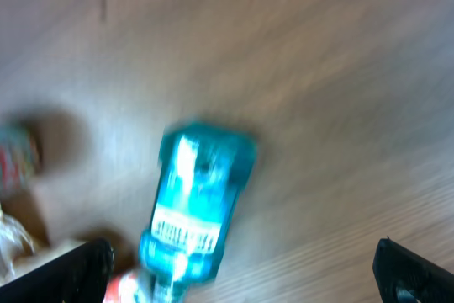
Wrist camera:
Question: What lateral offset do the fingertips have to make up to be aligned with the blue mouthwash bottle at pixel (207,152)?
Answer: 0.027 m to the left

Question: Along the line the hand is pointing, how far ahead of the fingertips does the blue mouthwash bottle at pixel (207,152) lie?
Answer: 0.110 m

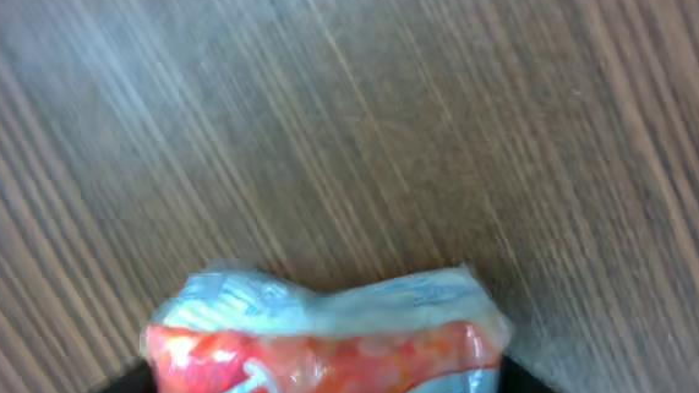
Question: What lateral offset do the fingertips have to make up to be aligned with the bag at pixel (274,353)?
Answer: 0.009 m to the left

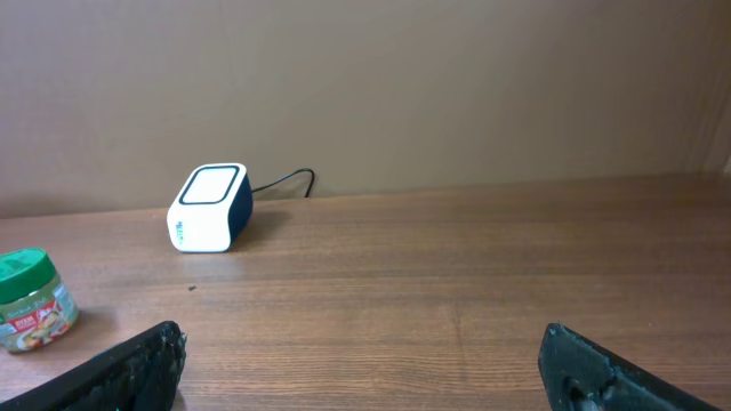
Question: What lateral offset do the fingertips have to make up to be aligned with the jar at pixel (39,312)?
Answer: 0.315 m to the left

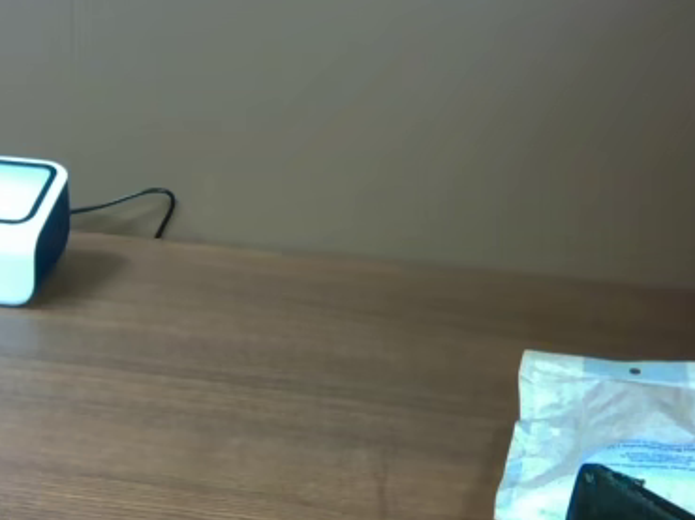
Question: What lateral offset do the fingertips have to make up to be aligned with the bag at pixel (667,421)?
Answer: 0.226 m to the right

